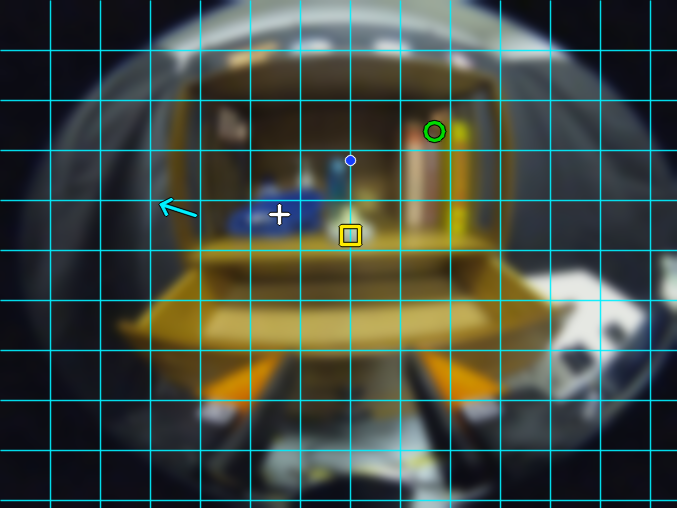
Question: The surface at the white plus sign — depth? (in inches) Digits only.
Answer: 18

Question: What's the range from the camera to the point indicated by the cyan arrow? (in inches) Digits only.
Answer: 31

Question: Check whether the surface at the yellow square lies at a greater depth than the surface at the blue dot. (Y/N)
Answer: N

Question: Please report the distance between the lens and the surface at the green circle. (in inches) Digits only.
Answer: 17

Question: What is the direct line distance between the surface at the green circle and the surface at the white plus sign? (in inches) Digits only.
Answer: 16

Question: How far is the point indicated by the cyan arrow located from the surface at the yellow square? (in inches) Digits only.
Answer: 38

